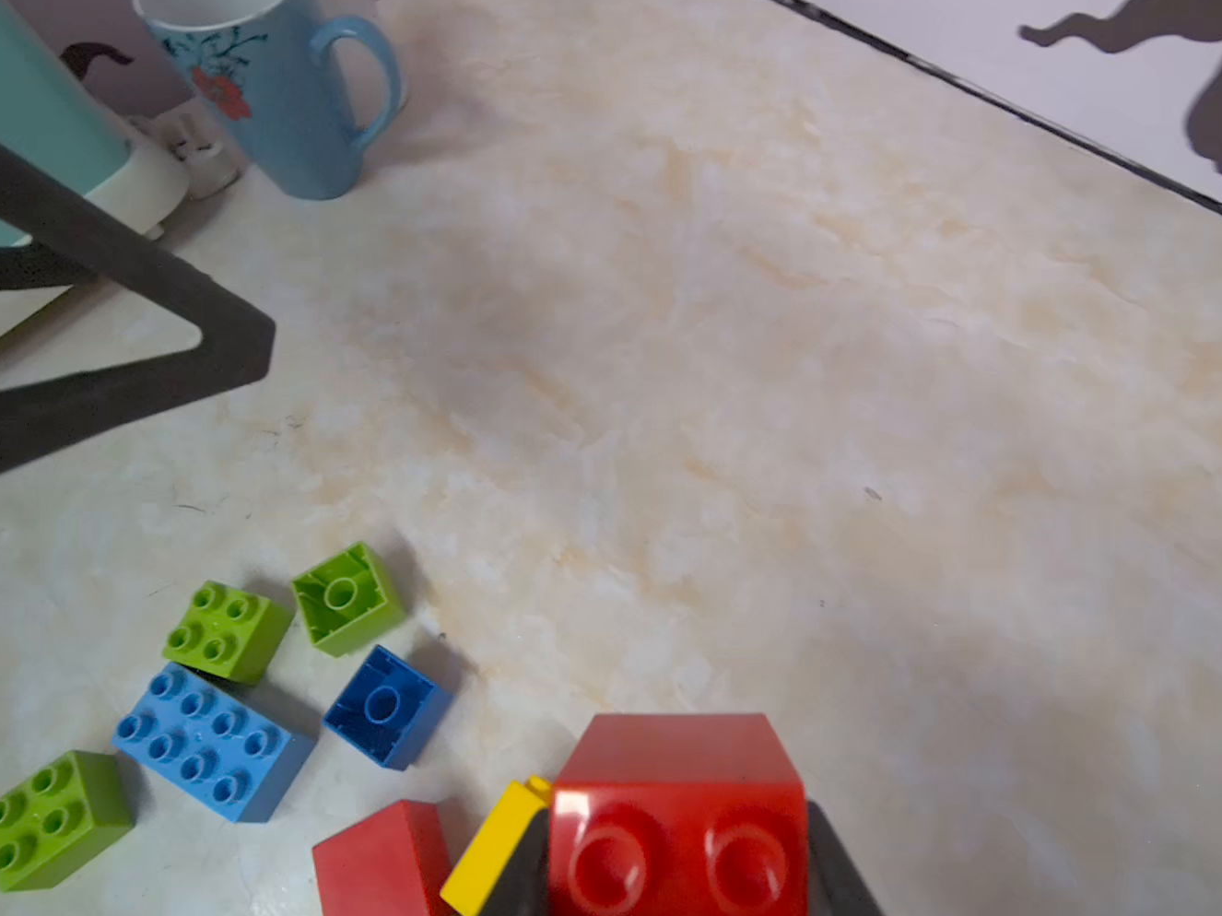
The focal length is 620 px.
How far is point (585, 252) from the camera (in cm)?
37.1
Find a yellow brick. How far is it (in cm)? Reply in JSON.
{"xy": [477, 859], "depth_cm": 20.5}
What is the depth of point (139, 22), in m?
0.45
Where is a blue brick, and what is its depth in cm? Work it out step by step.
Position in the image: (195, 735)
Edge pixels: (137, 705), (286, 788)
Span in the image = √((286 − 137)² + (788 − 705)²) = 171 px
Physical span ≈ 6.6 cm
Depth = focal length × physical span / span in the image = 620 × 6.6 / 171 = 23.9 cm
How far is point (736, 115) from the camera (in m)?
0.42
